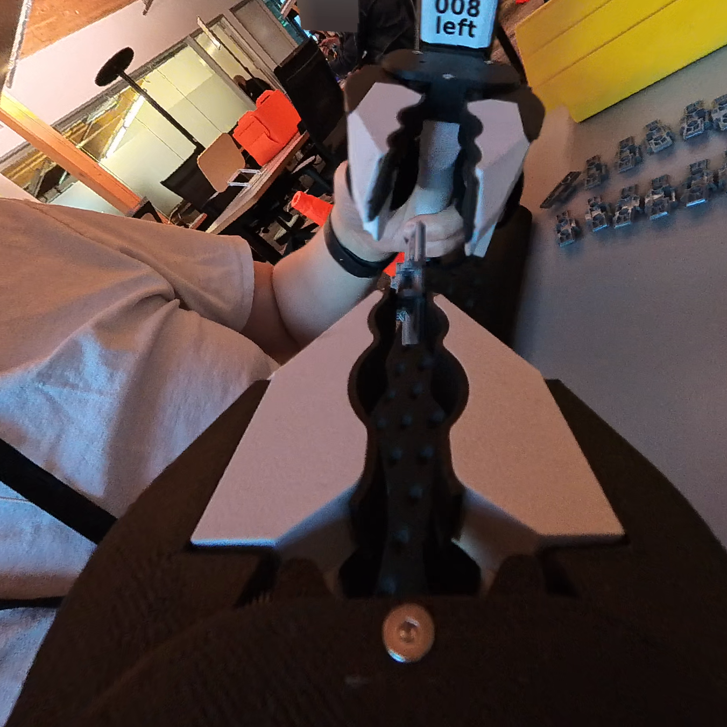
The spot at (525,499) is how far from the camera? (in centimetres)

The spot at (525,499) sits about 7 cm away.

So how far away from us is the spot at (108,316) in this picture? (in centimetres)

Approximately 31 cm.

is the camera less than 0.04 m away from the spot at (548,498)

nope

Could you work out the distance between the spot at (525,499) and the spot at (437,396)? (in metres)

Best guess: 0.05 m.

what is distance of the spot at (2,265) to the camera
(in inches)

Estimated at 12 in.

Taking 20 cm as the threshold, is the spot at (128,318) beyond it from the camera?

yep

